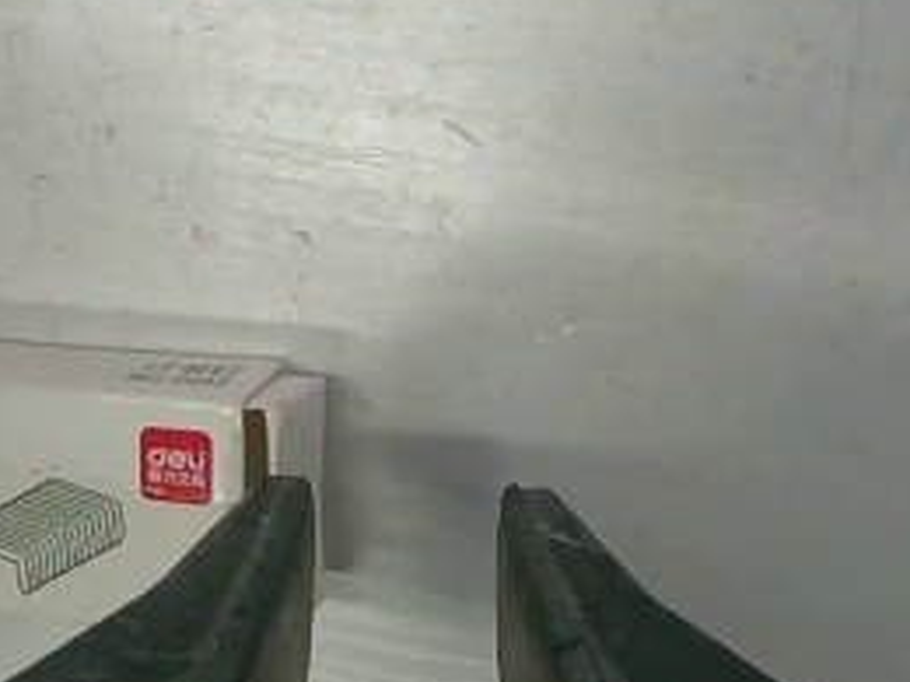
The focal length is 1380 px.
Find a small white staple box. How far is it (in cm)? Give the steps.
Location: (36, 473)
Edges: (65, 620), (84, 351)
Size in pixels = √((84 − 65)² + (620 − 351)²) = 270 px
True size ≈ 3.2 cm
Distance from the camera = focal length × true size ÷ size in pixels = 1380 × 3.2 ÷ 270 = 16.4 cm
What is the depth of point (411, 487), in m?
0.166
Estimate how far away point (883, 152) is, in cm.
13.9
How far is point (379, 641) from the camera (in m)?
0.175
